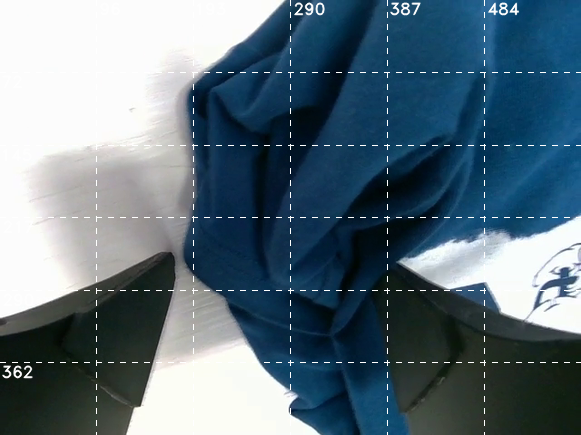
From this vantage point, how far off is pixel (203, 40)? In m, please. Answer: ~0.117 meters.
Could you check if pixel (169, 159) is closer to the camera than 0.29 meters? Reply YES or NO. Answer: YES.
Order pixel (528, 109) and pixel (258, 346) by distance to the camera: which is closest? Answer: Pixel (528, 109).
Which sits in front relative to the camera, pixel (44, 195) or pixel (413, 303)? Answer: Pixel (413, 303).
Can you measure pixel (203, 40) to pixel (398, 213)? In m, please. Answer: ~0.086 meters.
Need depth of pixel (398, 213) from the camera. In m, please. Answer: ~0.115 meters.
